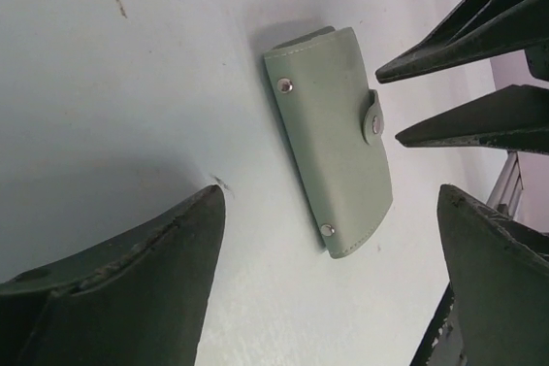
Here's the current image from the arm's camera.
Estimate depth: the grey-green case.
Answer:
About 19.7 cm.
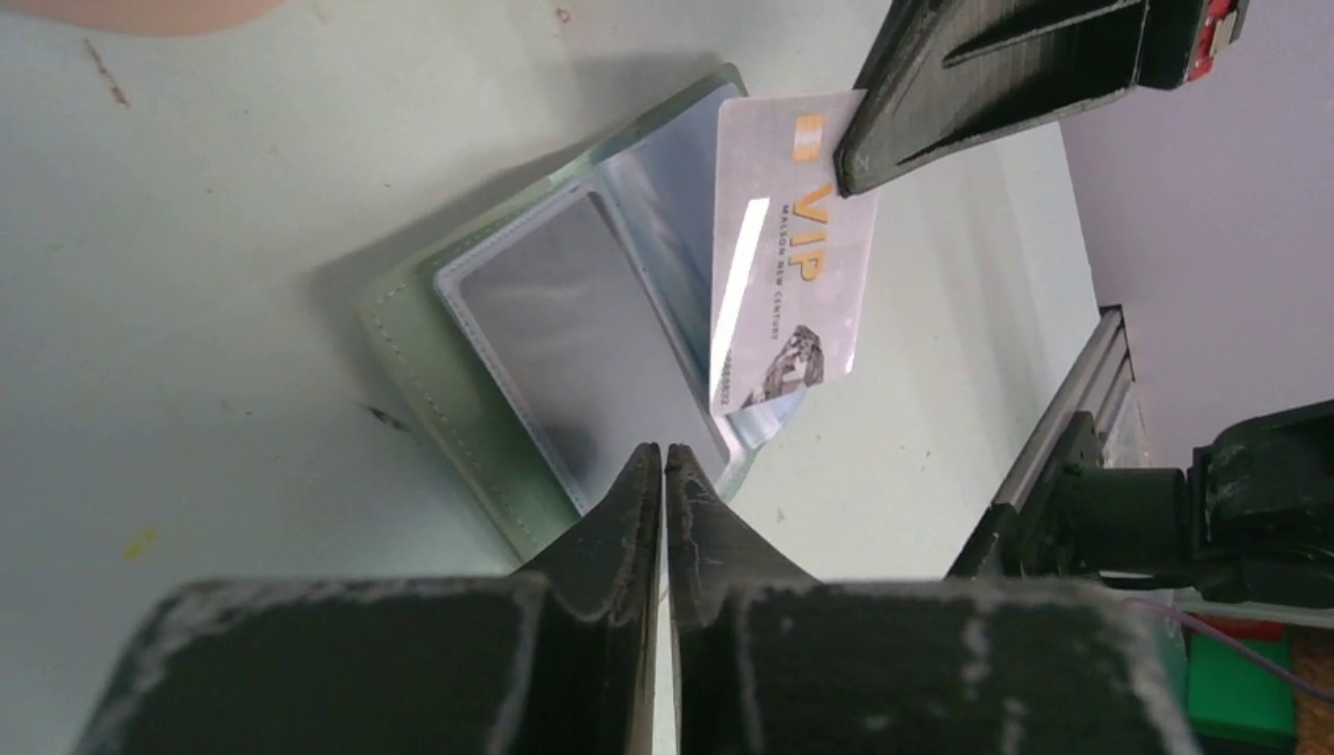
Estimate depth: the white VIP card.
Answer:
About 17.8 cm.
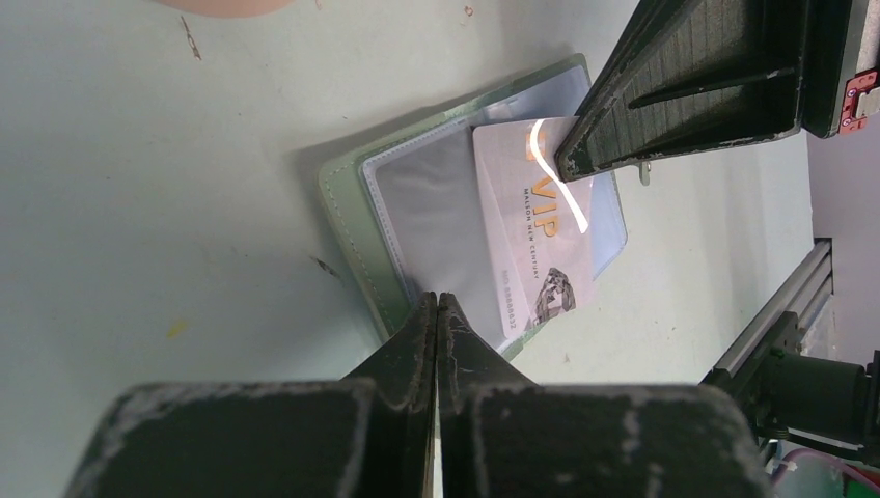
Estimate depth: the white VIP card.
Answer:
About 18.5 cm.
